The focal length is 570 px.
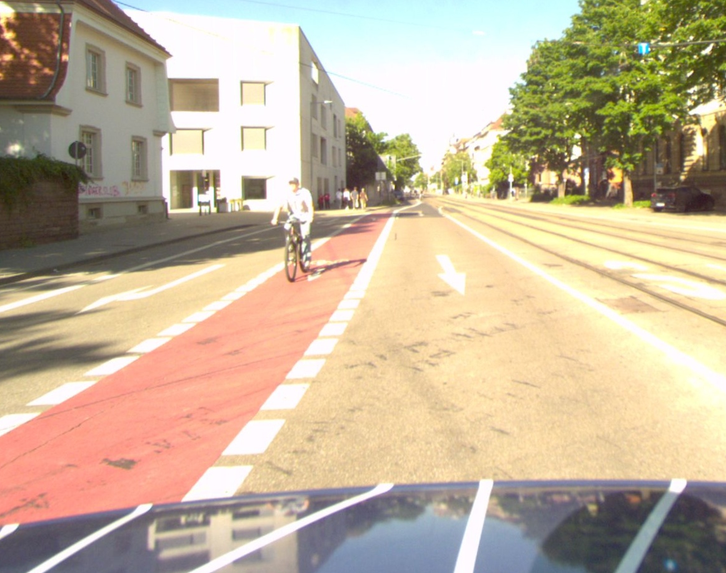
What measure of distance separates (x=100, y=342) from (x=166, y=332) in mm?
690

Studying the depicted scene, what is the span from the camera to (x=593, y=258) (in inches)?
475

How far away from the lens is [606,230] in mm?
19138

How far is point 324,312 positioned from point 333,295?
1294 mm

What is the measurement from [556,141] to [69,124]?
3754cm

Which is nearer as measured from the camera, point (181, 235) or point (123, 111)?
point (181, 235)

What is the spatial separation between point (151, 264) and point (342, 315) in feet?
29.3

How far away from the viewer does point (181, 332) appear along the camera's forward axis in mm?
7891

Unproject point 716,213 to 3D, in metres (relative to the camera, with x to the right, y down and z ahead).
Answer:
(19.16, -3.70, 27.34)

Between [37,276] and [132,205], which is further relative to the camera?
[132,205]

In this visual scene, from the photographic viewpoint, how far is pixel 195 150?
143ft

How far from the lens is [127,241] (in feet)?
69.1

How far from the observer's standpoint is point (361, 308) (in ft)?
28.0

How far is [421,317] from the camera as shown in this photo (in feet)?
25.0

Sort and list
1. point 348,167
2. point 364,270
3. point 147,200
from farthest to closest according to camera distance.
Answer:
1. point 348,167
2. point 147,200
3. point 364,270

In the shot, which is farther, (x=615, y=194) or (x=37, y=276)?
(x=615, y=194)

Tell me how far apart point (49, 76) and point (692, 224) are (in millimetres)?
24066

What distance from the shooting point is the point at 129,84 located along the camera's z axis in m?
26.0

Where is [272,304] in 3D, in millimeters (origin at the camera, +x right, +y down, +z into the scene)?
(-1231, 226, 9312)

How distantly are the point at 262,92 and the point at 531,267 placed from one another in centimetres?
3580

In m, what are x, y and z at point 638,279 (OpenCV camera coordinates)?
(4.84, -0.07, 9.27)

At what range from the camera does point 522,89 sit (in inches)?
1988

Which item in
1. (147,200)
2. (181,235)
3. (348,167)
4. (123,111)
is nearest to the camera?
(181,235)
